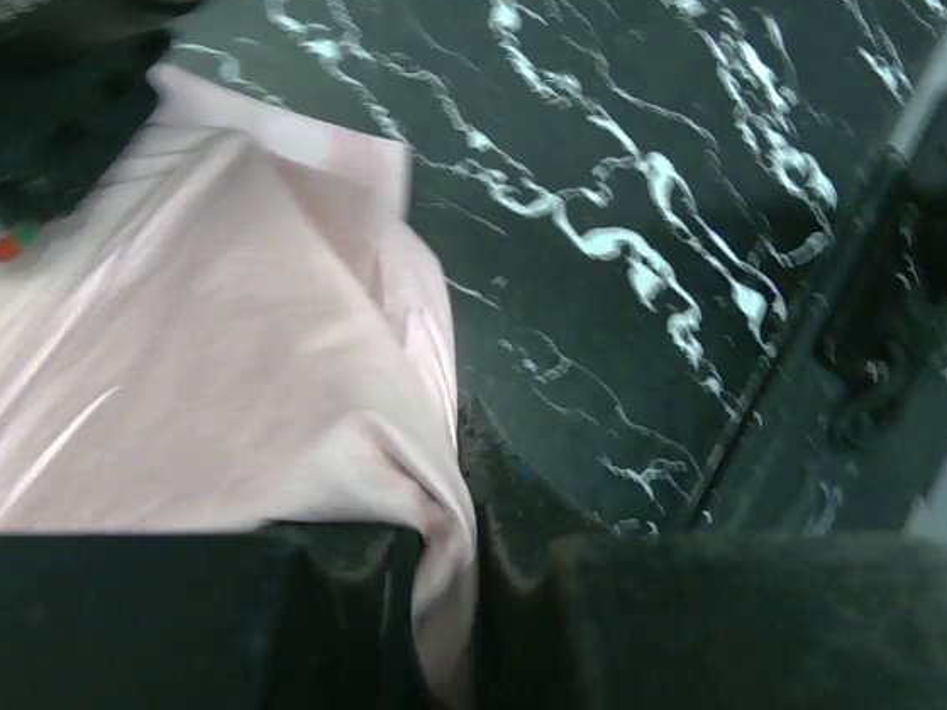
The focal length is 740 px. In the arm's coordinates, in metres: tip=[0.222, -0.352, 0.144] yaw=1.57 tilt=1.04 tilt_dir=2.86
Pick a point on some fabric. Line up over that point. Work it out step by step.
Fabric: pixel (183, 375)
Where the gripper would land: (301, 390)
Error right in the image ≈ -0.047 m
Error up in the image ≈ 0.005 m
Image right, in the arm's axes = (cos(yaw), sin(yaw)) = (cos(1.57), sin(1.57)) = (0.001, 1.000)
Image up, in the arm's axes = (-sin(yaw), cos(yaw)) = (-1.000, 0.001)
Move = error right × image right + error up × image up = -0.047 × (0.001, 1.000) + 0.005 × (-1.000, 0.001) = (-0.005, -0.047) m
New position = tip + move = (0.222, -0.352) + (-0.005, -0.047) = (0.217, -0.399) m
Distance to move = √((-0.005)² + (-0.047)²) = 0.047 m
Lined up before the move (within 0.02 m)? 0.047 ≥ 0.02, so no
